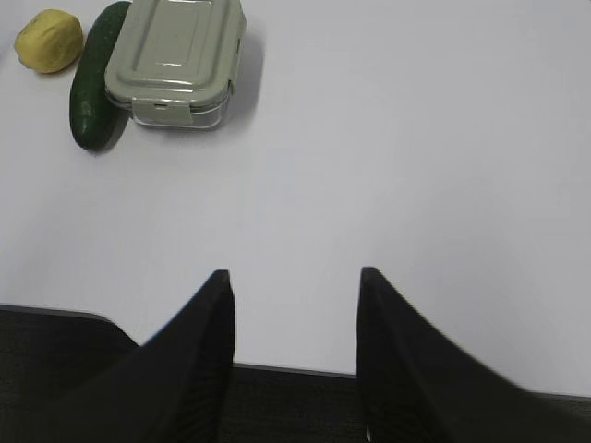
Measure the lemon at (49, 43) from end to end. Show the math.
Physical span ~ 6.6 cm
Opposite edges: (25, 66), (76, 18)
Span in the image = sqrt((76 - 25)**2 + (66 - 18)**2) = 70 px
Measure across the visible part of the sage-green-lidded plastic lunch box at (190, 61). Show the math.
Physical span ~ 10.5 cm
Opposite edges: (111, 56), (238, 65)
Span in the image = sqrt((238 - 111)**2 + (65 - 56)**2) = 127 px
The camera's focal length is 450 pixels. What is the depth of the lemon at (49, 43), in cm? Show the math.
Depth = focal length * physical span / span in the image = 450 * 6.6 / 70 = 42.4 cm
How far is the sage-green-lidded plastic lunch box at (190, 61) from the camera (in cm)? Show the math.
Depth = focal length * physical span / span in the image = 450 * 10.5 / 127 = 37.2 cm
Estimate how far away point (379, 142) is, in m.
0.405
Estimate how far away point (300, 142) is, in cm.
40.5
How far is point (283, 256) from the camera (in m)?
0.351
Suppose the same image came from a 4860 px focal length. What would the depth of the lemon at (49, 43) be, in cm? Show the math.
Depth = focal length * physical span / span in the image = 4860 * 6.6 / 70 = 458.2 cm
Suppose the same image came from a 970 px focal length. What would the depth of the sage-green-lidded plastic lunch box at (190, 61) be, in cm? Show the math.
Depth = focal length * physical span / span in the image = 970 * 10.5 / 127 = 80.2 cm
